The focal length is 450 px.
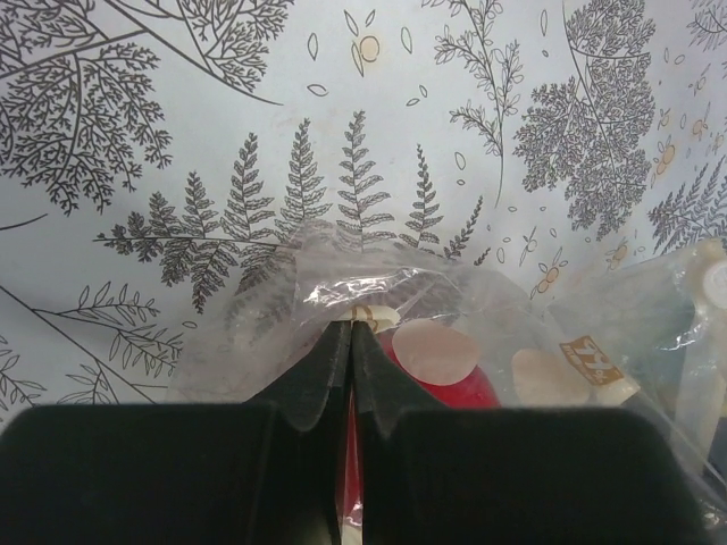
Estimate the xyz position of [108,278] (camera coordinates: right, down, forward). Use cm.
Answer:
(-7.4, 0.1, 13.2)

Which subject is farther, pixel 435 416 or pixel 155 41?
pixel 155 41

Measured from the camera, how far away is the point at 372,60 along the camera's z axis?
14.2cm

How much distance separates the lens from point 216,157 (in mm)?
132

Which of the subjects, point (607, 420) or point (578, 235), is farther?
point (578, 235)

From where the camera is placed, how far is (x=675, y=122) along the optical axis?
237 mm

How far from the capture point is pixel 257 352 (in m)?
0.167

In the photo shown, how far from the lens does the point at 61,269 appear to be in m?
0.125

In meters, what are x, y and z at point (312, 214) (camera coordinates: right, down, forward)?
(-0.015, -0.022, 0.156)

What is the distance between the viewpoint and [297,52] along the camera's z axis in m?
0.130

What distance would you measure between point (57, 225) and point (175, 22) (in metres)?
0.062

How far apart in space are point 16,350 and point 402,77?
0.147 meters

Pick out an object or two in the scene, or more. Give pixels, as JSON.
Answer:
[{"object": "red round fruit", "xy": [457, 393]}]

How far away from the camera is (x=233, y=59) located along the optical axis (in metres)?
0.123

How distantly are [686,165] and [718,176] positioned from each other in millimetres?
46

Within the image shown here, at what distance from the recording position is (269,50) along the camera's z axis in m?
0.126

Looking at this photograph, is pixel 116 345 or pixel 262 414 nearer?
pixel 262 414

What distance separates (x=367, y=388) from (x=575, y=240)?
0.196 metres
